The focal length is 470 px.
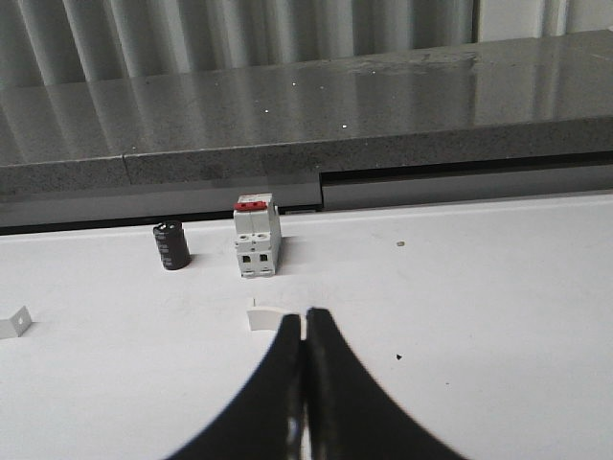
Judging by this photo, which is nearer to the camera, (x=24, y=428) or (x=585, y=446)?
(x=585, y=446)

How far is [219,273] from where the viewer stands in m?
0.49

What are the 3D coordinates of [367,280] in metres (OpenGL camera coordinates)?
(0.062, -0.059, -0.455)

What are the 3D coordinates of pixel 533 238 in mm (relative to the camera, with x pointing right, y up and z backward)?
(237, -20, -491)

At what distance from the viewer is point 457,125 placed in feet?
1.76

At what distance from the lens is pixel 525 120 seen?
52.6cm

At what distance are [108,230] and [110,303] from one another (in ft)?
0.57

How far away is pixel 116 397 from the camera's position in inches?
14.02

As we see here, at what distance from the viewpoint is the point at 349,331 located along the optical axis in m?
0.39

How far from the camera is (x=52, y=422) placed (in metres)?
0.34

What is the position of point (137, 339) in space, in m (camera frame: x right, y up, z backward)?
(-0.145, -0.105, -0.414)

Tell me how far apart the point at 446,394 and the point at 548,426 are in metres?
0.06

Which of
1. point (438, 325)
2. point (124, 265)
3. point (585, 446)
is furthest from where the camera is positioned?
point (124, 265)

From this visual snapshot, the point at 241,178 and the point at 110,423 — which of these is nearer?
the point at 110,423

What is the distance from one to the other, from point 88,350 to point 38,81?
91.8 cm

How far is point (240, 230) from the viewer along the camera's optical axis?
0.47m

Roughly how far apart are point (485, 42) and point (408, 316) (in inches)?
31.96

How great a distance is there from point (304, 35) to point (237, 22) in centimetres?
14.2

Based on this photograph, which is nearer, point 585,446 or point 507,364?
point 585,446

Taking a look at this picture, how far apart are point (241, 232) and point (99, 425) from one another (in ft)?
0.68

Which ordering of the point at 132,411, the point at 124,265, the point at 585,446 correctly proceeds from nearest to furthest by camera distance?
the point at 585,446
the point at 132,411
the point at 124,265

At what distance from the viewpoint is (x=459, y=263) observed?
1.524ft

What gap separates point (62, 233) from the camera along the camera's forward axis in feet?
2.02
